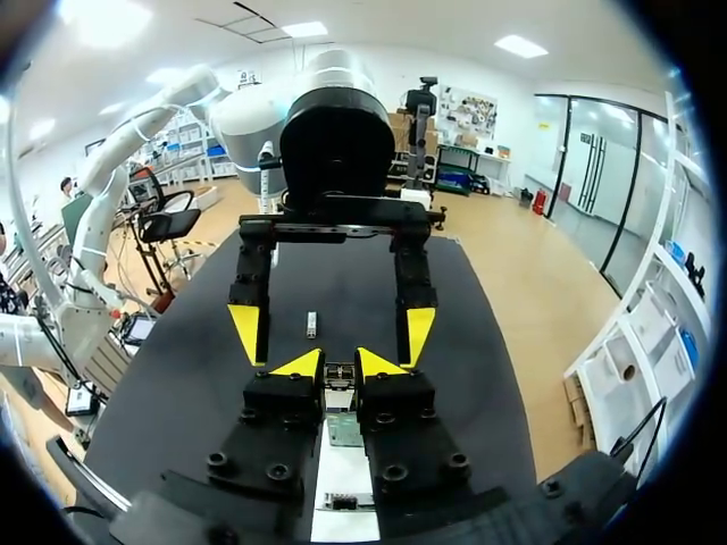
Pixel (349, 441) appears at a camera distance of 7.6 in.
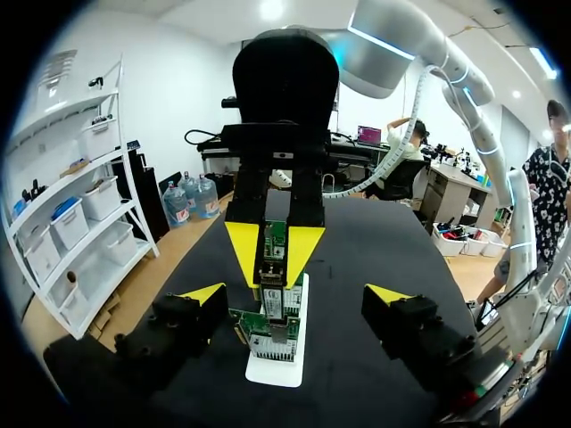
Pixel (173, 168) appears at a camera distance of 78.1 in.
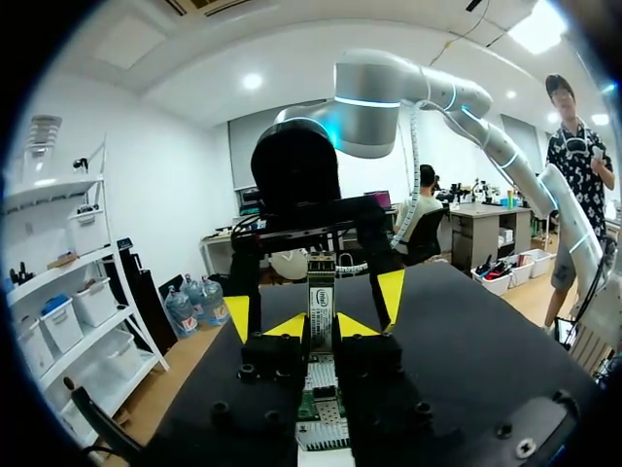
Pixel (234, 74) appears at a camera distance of 58.7 in.
